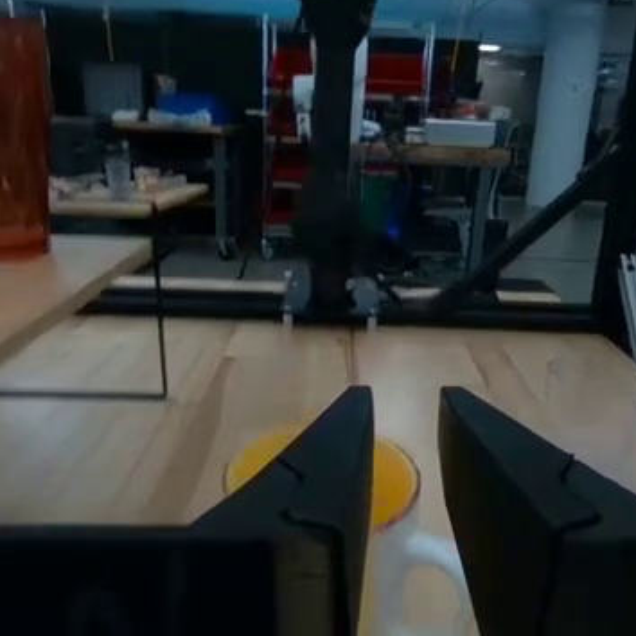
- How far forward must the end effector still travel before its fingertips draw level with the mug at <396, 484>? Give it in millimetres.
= 127
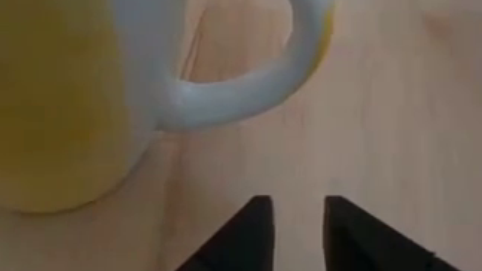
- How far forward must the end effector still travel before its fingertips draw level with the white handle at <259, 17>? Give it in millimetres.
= 115
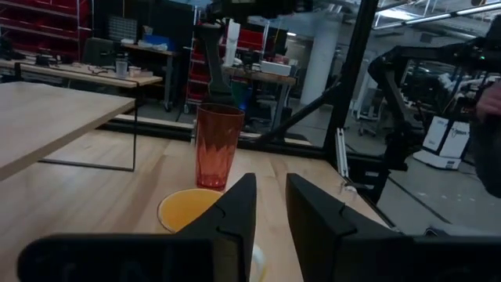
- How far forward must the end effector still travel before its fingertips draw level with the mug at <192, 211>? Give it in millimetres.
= 148
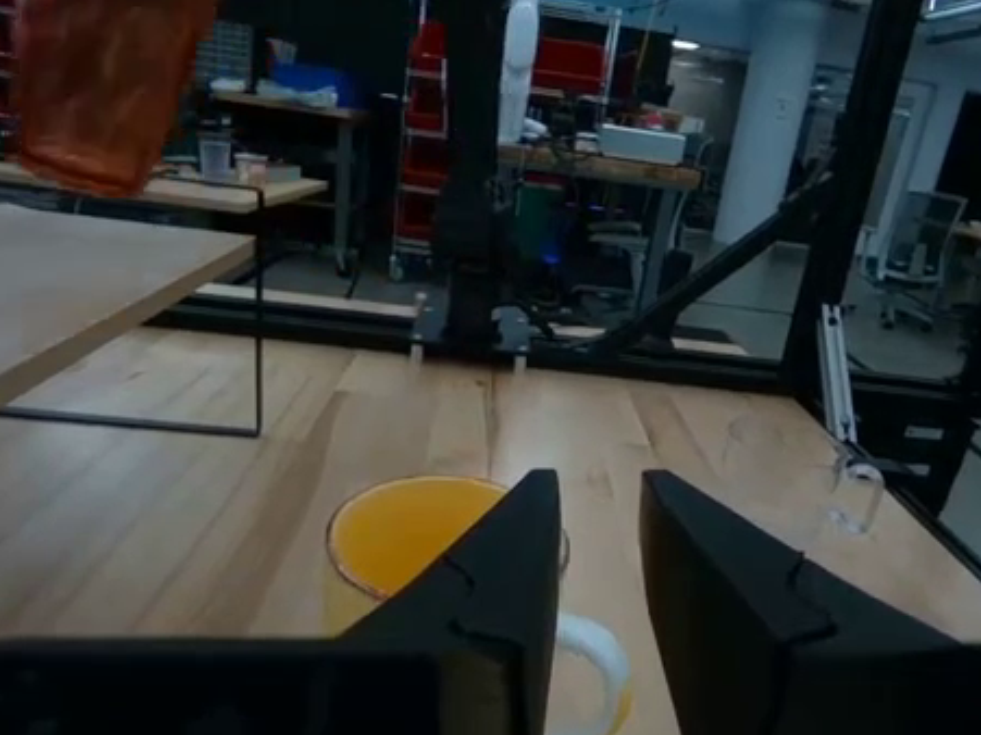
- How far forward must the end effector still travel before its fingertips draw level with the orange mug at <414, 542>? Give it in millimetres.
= 153
